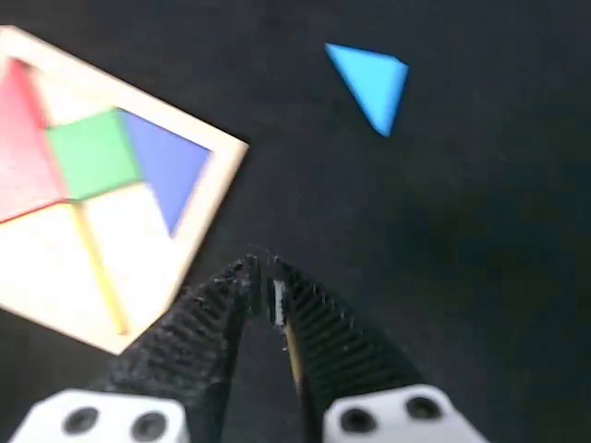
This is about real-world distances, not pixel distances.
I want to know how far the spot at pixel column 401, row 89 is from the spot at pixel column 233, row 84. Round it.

8 centimeters

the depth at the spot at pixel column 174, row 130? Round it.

20 centimeters

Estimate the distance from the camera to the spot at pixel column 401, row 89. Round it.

21 centimeters

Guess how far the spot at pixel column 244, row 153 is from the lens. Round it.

21 centimeters

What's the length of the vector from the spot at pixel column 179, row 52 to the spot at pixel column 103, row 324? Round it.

14 centimeters

